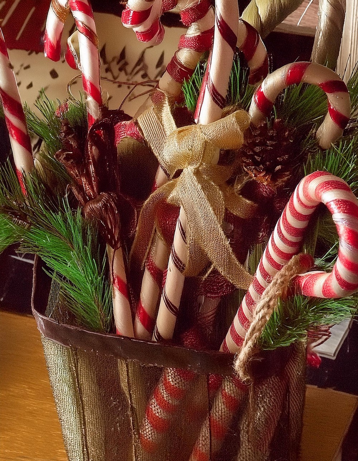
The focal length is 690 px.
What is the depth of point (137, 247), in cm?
66.5
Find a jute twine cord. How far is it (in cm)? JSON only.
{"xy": [266, 313], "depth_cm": 56.5}
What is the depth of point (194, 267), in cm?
63.2
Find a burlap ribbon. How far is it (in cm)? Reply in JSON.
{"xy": [196, 189], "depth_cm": 60.5}
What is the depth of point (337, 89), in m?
0.57
